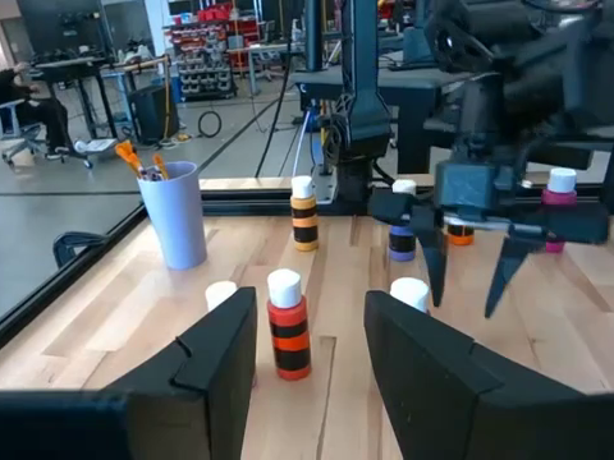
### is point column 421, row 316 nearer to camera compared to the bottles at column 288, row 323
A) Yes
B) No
A)

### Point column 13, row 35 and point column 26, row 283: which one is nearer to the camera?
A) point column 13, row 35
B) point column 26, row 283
B)

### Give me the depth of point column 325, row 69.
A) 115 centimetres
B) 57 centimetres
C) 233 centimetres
A)

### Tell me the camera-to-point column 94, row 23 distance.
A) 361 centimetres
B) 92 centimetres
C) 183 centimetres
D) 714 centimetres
A)

